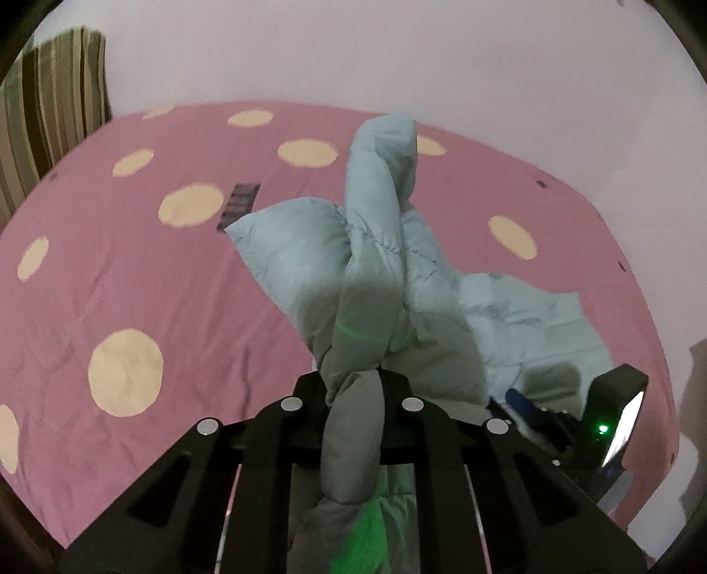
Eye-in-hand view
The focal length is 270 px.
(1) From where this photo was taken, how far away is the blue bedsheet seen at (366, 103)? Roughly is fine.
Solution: no blue bedsheet in this image
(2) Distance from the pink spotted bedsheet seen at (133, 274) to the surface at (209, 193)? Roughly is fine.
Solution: about 7 in
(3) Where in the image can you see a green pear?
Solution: not in the image
